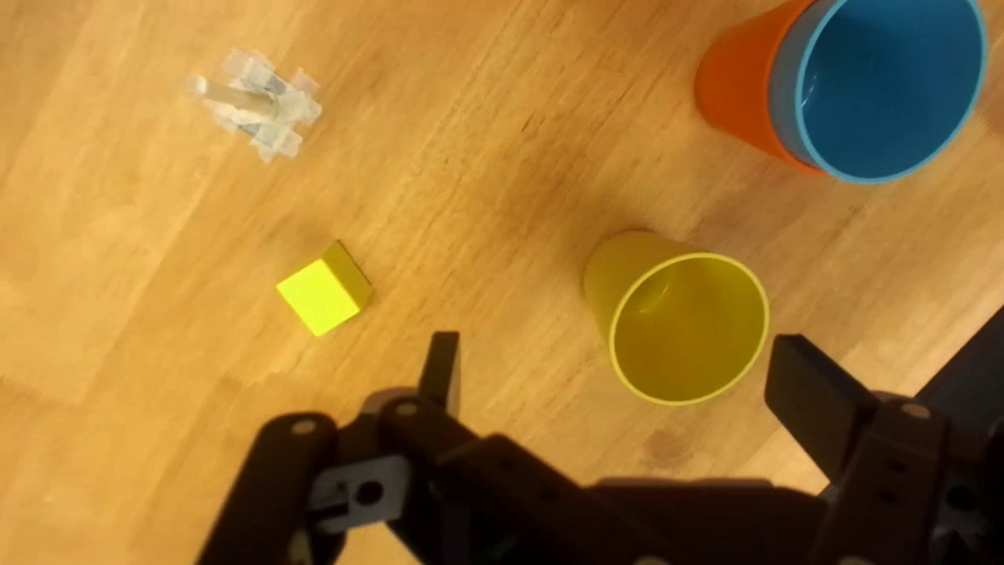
- So the gripper opens to 0.03 m. Is the yellow block at pixel (x=325, y=290) narrow enough for it? Answer yes or no.
= No
- Moving the yellow cup horizontally to reach the yellow block at pixel (x=325, y=290): right or left?
= left
